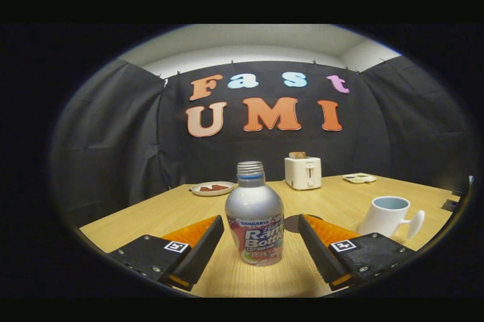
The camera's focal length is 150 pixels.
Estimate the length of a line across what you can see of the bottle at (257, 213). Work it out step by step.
True span ≈ 6.3 cm
Opposite edges: (226, 215), (283, 212)
Apparent span = √((283 − 226)² + (215 − 212)²) = 57 px
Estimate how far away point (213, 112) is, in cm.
86.1
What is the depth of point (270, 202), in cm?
14.9
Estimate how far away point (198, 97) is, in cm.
85.8
